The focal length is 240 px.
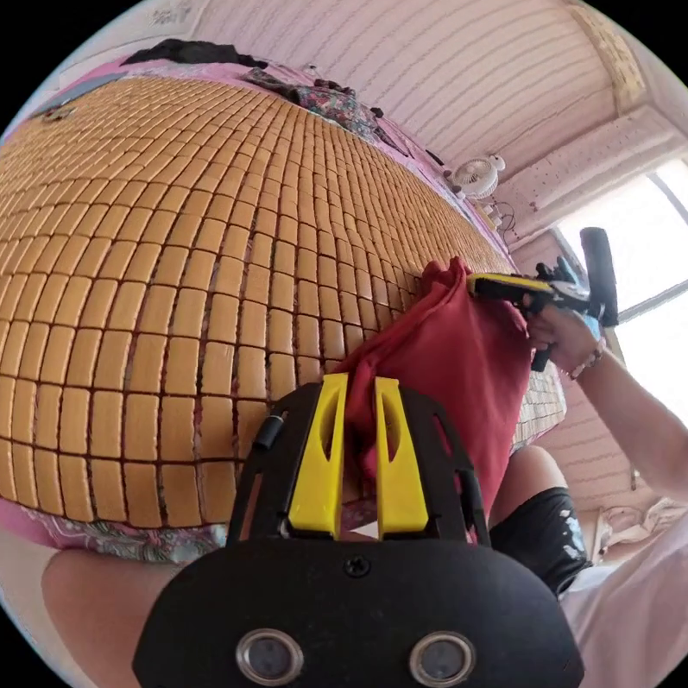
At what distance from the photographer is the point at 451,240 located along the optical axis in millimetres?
628

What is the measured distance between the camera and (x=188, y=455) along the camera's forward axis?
0.425 feet

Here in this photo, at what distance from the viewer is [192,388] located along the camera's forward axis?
0.149m

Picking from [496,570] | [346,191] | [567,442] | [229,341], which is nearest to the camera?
[496,570]

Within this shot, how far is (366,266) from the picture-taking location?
0.321 m

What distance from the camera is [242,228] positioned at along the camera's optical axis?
22.9 centimetres

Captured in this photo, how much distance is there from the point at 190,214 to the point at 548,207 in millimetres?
2424

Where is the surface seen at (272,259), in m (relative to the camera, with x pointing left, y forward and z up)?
(0.074, 0.240, 0.087)

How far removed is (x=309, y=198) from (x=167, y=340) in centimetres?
27.7

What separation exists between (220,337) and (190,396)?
5.0 centimetres

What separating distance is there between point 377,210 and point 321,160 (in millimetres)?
152

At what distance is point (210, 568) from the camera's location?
0.038 metres

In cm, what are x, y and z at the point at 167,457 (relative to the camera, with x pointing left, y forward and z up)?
(11.5, 12.1, -6.7)

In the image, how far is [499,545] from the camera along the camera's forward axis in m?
0.279

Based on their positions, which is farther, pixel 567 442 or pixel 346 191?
pixel 567 442

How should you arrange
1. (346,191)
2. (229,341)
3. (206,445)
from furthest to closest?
(346,191) → (229,341) → (206,445)

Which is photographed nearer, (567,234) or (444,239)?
(444,239)

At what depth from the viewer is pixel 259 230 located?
242 millimetres

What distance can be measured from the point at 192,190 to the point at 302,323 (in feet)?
0.647

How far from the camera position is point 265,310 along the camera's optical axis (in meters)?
0.210

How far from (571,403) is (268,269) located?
2.063m

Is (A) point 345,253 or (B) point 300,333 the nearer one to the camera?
(B) point 300,333

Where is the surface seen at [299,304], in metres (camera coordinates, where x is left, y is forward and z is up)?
(0.044, 0.236, 0.039)
